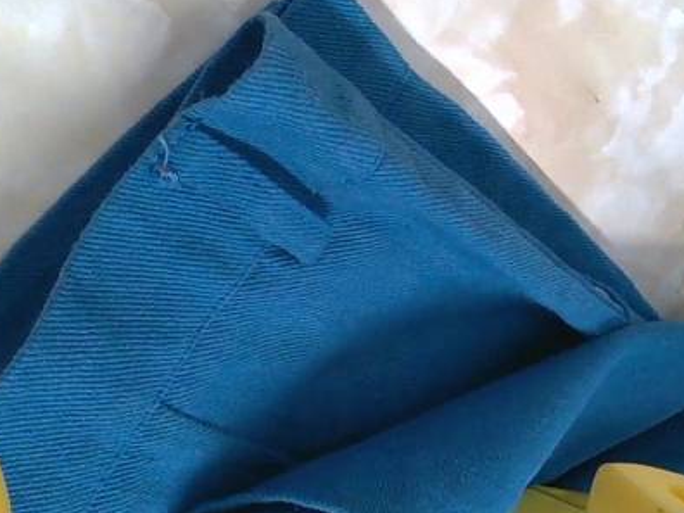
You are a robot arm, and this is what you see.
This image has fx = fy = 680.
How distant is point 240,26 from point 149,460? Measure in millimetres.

113 millimetres.

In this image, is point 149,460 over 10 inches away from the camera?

No.

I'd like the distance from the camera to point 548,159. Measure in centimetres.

23.3 centimetres.

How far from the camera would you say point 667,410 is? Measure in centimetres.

26.3 centimetres.

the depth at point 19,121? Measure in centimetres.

15.8 centimetres.

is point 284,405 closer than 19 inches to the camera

Yes.

